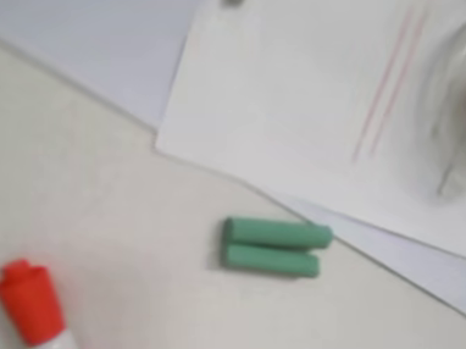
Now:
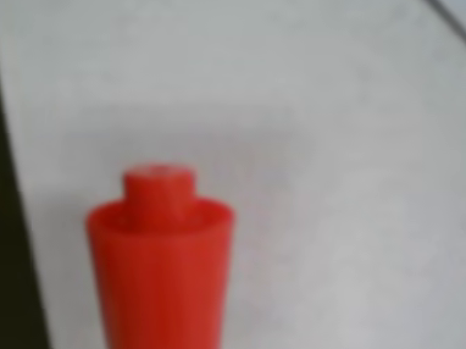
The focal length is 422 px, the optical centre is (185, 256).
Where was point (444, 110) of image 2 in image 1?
[119, 147]
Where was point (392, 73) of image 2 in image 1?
[81, 133]
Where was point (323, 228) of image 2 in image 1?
[78, 229]
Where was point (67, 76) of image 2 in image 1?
out of view
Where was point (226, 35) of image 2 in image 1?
out of view
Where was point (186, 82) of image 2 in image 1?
out of view
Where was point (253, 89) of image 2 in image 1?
[2, 154]
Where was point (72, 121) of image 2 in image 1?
out of view
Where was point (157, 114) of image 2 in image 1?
out of view
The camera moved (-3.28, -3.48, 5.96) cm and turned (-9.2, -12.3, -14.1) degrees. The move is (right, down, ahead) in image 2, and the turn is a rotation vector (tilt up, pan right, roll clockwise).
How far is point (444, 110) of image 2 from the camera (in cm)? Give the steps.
Match in image 1: (119, 147)
Lens distortion: small
Without the rotation = (119, 147) rotated by (9.2, 12.3, 14.1) degrees = (247, 69)
Parallax in x = 247 - 444 = -197 px
Pixels from centre = 247 - 185 = 62 px
Depth = (focal length × move right - pixels from centre × move ahead) / parallax = (422 × (-3.28) - 62 × 5.96) / (-197) = (-1384.16 - 369.52) / (-197) = -1753.68 / (-197) = 8.9 cm
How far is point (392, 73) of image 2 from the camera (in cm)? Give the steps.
Match in image 1: (81, 133)
Lens distortion: small
Without the rotation = (81, 133) rotated by (9.2, 12.3, 14.1) degrees = (212, 47)
Parallax in x = 212 - 392 = -180 px
Pixels from centre = 212 - 185 = 27 px
Depth = (focal length × move right - pixels from centre × move ahead) / parallax = (422 × (-3.28) - 27 × 5.96) / (-180) = (-1384.16 - 160.92) / (-180) = -1545.08 / (-180) = 8.6 cm
